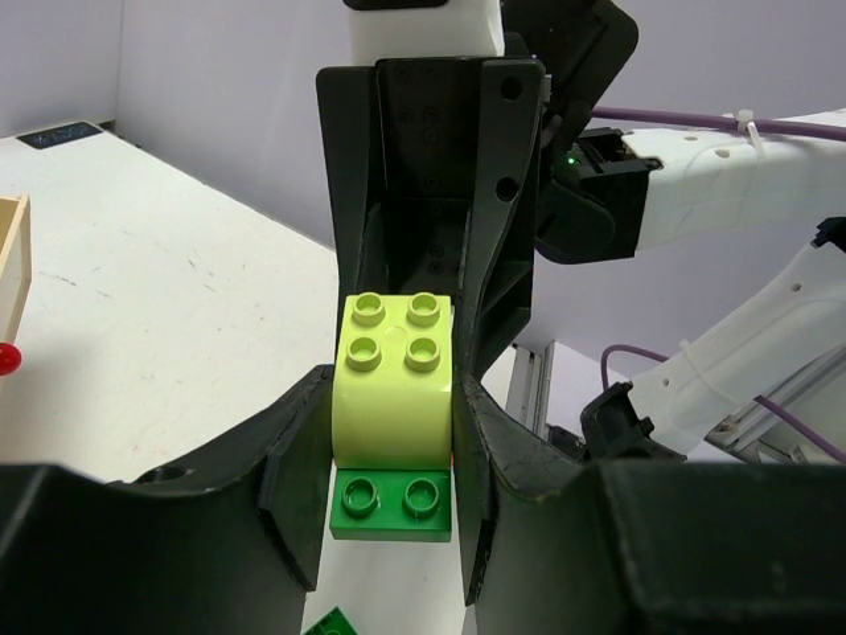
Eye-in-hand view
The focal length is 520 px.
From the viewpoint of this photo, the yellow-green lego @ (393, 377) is 13.7 centimeters away.
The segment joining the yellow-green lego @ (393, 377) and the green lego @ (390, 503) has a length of 3.2 centimeters.
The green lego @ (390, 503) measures 1.7 centimeters across.
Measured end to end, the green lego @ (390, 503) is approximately 3.0 centimeters.
